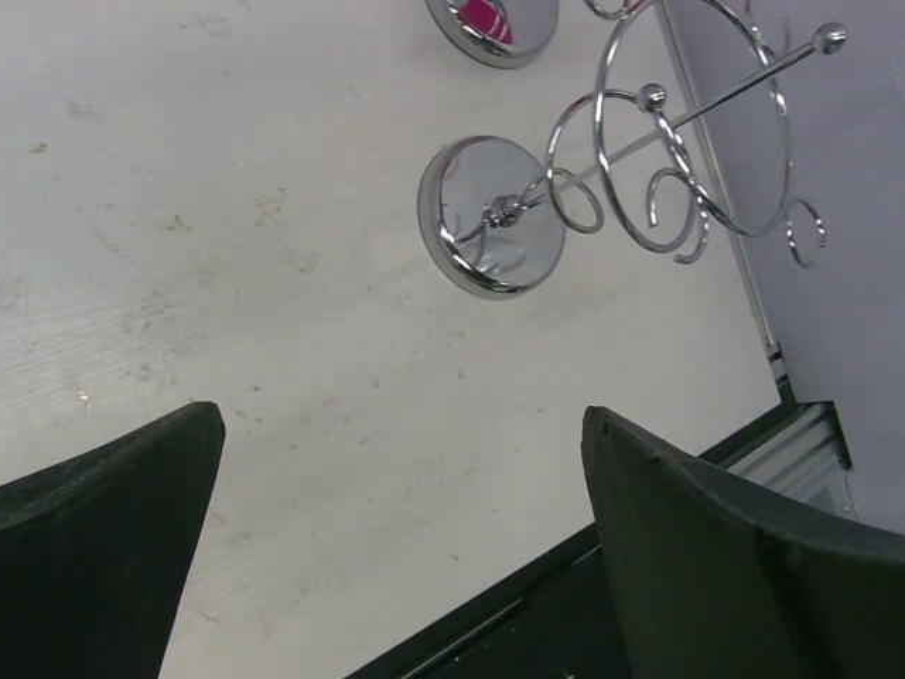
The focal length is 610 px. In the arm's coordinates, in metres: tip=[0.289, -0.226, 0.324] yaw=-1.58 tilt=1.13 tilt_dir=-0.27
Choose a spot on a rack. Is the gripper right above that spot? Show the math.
Rack: at (492, 225)
Where the gripper would land: (198, 437)
Error right in the image: about 0.226 m
Error up in the image: about 0.186 m
Image right, in the arm's axes = (cos(yaw), sin(yaw)) = (cos(-1.58), sin(-1.58)) = (-0.009, -1.000)
Image up, in the arm's axes = (-sin(yaw), cos(yaw)) = (1.000, -0.009)
Move = error right * image right + error up * image up = 0.226 * (-0.009, -1.000) + 0.186 * (1.000, -0.009) = (0.184, -0.228) m
Goal = tip + move = (0.289, -0.226) + (0.184, -0.228) = (0.473, -0.454) m
Length of the move = sqrt(0.184^2 + (-0.228)^2) = 0.293 m
Lined up (within 0.02 m)? 0.293 >= 0.02, so no
